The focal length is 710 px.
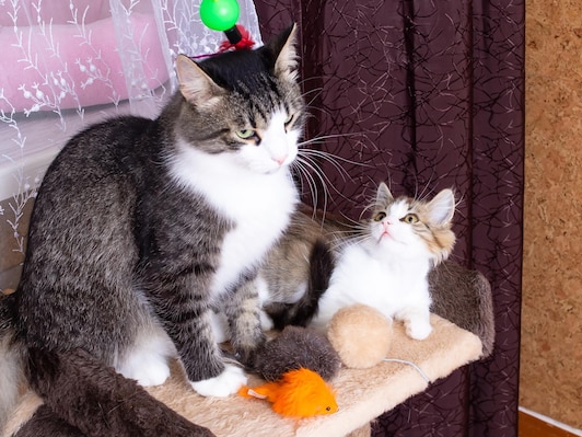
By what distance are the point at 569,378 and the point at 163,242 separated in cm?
147

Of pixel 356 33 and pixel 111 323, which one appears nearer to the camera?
pixel 111 323

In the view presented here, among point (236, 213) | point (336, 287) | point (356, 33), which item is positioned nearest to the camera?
point (236, 213)

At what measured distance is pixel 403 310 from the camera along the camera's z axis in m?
1.35

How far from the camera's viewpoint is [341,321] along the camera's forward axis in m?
1.20

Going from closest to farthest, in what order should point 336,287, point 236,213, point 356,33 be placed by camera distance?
point 236,213
point 336,287
point 356,33

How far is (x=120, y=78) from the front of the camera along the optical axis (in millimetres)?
1448

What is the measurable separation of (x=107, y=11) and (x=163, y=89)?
0.19 m

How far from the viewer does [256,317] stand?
1307 mm

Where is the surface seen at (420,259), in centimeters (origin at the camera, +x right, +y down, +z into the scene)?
(24, 8, 133)

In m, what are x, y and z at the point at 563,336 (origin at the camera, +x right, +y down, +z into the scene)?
(0.80, 0.34, 2.06)

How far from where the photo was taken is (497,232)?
1.82m

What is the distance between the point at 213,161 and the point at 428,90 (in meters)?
0.72

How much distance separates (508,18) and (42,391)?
4.14ft

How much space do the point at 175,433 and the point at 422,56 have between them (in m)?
1.05

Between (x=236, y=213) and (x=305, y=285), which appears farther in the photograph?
(x=305, y=285)

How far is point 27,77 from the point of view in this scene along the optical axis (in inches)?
50.4

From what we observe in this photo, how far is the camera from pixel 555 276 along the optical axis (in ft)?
6.64

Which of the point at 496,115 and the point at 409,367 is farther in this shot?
the point at 496,115

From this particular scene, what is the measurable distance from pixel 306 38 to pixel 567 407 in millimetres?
1351

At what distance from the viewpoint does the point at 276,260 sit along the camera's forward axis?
1.41 metres

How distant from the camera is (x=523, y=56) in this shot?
5.44 feet

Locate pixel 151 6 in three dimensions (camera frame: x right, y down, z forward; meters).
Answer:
(-0.27, -0.41, 1.38)
